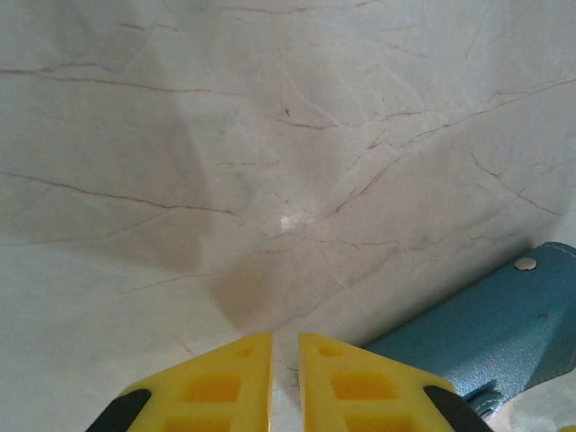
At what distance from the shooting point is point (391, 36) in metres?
0.08

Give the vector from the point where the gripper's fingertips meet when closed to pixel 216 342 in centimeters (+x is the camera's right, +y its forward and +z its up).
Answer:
(-2.0, 0.7, 0.0)

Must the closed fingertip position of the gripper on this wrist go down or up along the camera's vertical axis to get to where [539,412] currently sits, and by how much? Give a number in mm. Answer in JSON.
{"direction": "down", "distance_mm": 88}

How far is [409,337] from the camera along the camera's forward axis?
120 mm

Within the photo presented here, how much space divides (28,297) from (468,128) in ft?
0.38

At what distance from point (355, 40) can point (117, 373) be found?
10.1 centimetres

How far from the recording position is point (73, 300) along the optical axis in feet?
0.26

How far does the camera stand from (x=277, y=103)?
76mm

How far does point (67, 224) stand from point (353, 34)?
0.07 meters

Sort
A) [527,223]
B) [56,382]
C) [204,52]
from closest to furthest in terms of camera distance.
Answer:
[204,52]
[56,382]
[527,223]

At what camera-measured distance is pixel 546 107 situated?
10.4 cm

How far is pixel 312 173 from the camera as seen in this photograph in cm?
8.6

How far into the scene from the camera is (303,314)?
10.7 centimetres

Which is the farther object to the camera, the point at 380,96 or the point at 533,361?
the point at 533,361

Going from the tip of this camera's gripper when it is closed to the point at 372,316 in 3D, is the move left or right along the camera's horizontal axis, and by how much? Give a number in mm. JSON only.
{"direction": "right", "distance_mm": 29}

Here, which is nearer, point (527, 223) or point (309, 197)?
point (309, 197)

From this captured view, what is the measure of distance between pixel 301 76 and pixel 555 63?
0.08m

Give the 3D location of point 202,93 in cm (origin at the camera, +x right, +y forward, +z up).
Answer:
(-1.6, 7.0, 2.4)

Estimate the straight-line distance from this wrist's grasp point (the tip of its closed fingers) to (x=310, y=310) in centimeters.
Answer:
1.8

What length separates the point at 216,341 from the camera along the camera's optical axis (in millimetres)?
100

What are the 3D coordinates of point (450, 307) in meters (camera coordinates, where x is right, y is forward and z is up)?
(0.059, 0.123, -0.032)

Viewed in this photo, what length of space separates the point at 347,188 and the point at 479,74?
45 mm

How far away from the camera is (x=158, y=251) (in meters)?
0.08

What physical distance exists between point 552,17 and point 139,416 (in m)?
0.13

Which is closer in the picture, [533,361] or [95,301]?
[95,301]

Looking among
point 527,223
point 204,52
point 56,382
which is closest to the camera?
point 204,52

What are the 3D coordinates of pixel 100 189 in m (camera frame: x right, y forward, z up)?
(-0.037, 0.071, 0.006)
